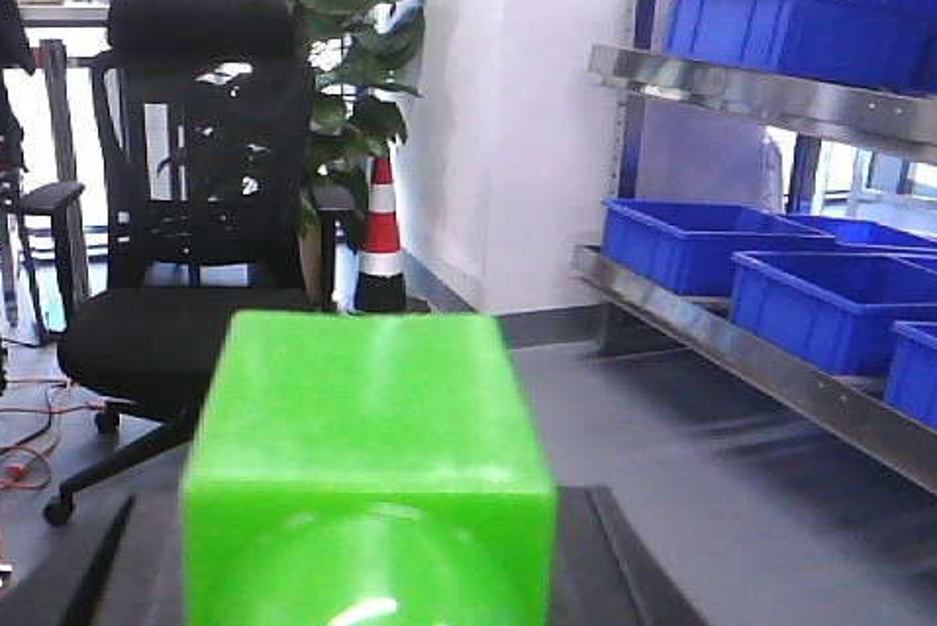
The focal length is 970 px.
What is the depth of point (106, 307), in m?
2.002
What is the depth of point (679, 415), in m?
2.372
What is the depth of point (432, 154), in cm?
287.2
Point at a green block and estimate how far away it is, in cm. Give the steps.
Position in the image: (365, 426)
Edge pixels: (185, 551), (551, 551)
Size in the image = 551 - 185 = 366 px
Actual size ≈ 3.2 cm
Distance from the camera = focal length * actual size / size in the image = 970 * 3.2 / 366 = 8.5 cm
